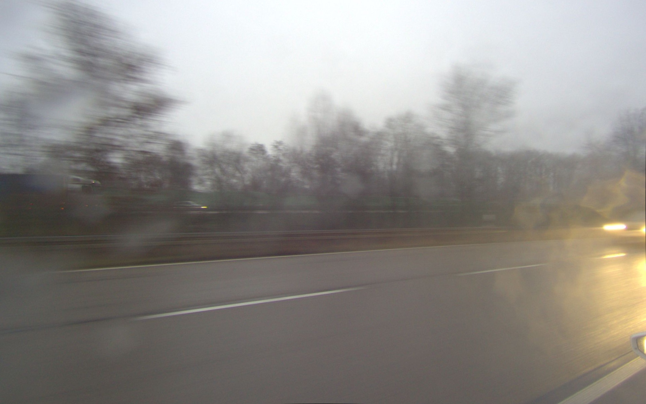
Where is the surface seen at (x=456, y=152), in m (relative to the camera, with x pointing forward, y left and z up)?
(20.02, -7.94, 3.03)

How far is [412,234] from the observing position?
13.8 metres

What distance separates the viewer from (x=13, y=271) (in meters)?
6.81

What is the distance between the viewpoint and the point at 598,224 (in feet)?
66.8

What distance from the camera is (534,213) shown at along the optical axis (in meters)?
18.1

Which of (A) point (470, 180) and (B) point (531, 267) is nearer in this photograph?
(B) point (531, 267)

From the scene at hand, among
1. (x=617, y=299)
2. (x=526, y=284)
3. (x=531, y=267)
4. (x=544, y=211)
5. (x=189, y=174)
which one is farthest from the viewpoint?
(x=189, y=174)

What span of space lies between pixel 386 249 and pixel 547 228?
41.7 ft

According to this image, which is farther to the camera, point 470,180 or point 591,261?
point 470,180

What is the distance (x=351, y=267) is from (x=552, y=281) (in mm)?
4124

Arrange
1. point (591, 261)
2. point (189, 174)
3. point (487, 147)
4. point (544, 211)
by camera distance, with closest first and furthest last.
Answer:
point (591, 261) → point (544, 211) → point (487, 147) → point (189, 174)

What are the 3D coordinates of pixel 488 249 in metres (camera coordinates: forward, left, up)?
(11.01, -5.40, -1.45)

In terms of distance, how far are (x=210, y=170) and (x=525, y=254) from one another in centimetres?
2444

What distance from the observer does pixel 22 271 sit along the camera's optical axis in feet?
21.7

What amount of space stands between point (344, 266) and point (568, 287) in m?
4.42

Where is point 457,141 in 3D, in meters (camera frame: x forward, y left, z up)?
(20.07, -7.97, 3.65)

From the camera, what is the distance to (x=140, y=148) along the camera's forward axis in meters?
15.1

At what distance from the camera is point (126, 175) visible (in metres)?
13.4

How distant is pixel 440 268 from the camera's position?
7928mm

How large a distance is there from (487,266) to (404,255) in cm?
219

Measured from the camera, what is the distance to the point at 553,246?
1275 cm

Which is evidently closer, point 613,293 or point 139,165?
point 613,293

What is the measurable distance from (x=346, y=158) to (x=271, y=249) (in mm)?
16225
